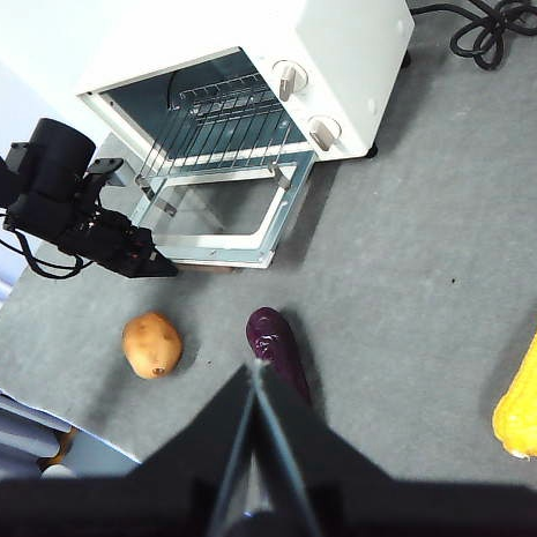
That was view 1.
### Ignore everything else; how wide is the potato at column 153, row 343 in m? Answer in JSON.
{"value_m": 0.065}

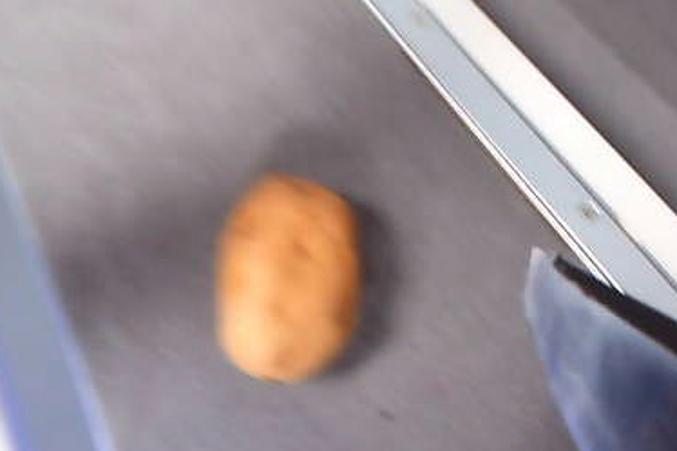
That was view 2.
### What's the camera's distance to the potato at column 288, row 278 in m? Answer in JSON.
{"value_m": 0.352}

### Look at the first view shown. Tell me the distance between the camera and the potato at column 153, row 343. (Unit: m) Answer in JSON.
{"value_m": 0.591}

